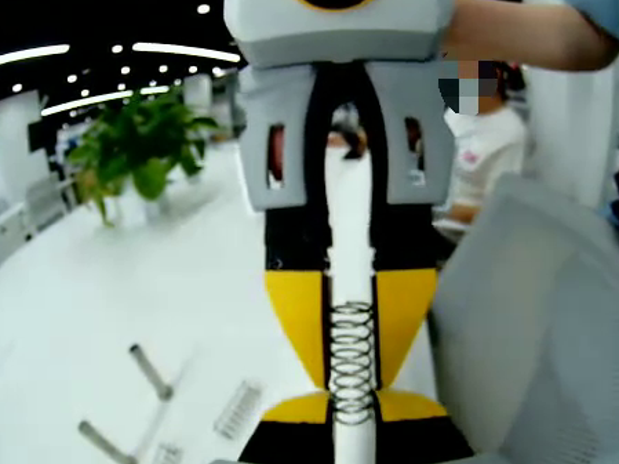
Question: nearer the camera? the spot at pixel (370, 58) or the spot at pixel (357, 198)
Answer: It looks like the spot at pixel (370, 58) is nearer.

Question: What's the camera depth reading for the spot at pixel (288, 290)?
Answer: Depth: 9.8 centimetres.

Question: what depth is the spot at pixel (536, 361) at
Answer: The spot at pixel (536, 361) sits about 13.3 centimetres away.

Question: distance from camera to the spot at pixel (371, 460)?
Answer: The spot at pixel (371, 460) sits about 14.4 centimetres away.

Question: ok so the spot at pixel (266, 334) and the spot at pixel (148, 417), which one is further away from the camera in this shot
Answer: I think the spot at pixel (266, 334).

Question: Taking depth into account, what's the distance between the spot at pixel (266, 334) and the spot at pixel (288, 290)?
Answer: Around 18.8 centimetres, point to point.

